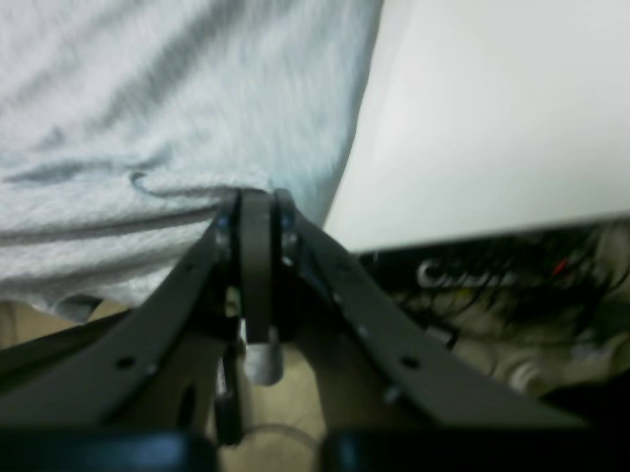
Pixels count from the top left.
Tell me if the spot at column 251, row 226 is nearer to the camera than 20cm. Write 1 for yes and 0 for no. Answer: 1
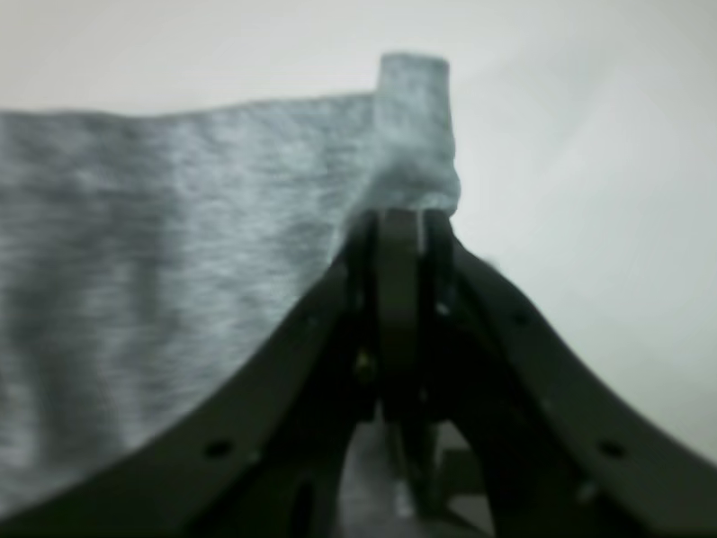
Tell me if the spot at column 468, row 217 is nearer to the camera than 20cm. Write 1 for yes and 0 for no. Answer: 1
